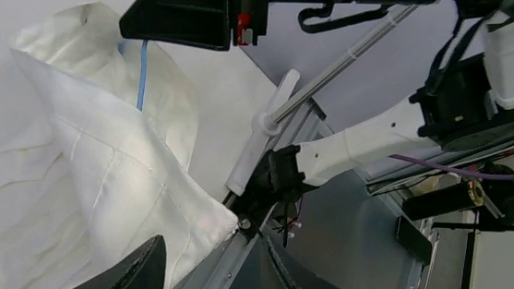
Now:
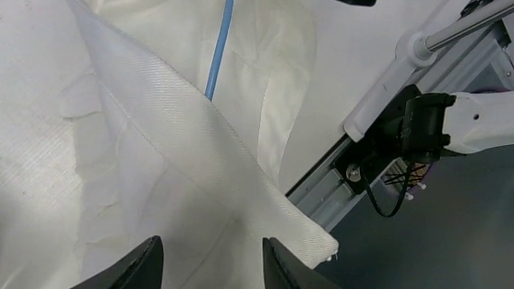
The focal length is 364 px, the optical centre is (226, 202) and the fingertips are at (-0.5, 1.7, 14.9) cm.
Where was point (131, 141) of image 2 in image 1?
[85, 144]
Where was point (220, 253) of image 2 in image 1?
[154, 218]
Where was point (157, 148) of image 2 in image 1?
[107, 143]
